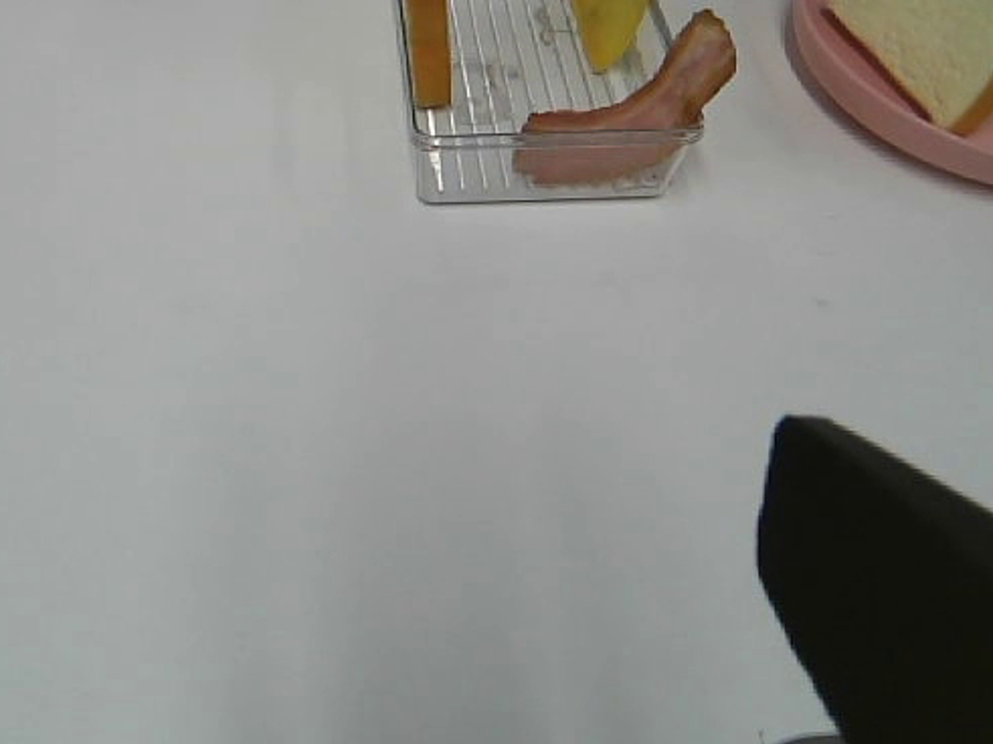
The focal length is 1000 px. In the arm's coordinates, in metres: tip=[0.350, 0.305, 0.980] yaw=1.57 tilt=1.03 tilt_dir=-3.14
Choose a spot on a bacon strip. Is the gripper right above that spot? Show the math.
Bacon strip: at (698, 63)
Spot straight below the gripper: below the image
Gap right in the image ≈ 0.156 m
Gap up in the image ≈ 0.287 m
Image right, in the arm's axes = (cos(yaw), sin(yaw)) = (cos(1.57), sin(1.57)) = (0.001, 1.000)
Image up, in the arm's axes = (-sin(yaw), cos(yaw)) = (-1.000, 0.001)
Move = gap right × image right + gap up × image up = 0.156 × (0.001, 1.000) + 0.287 × (-1.000, 0.001) = (-0.287, 0.156) m
Goal = tip + move = (0.350, 0.305) + (-0.287, 0.156) = (0.063, 0.461) m
Length of the move = √((-0.287)² + 0.156²) = 0.327 m
Lined up (within 0.02 m)? 0.327 ≥ 0.02, so no
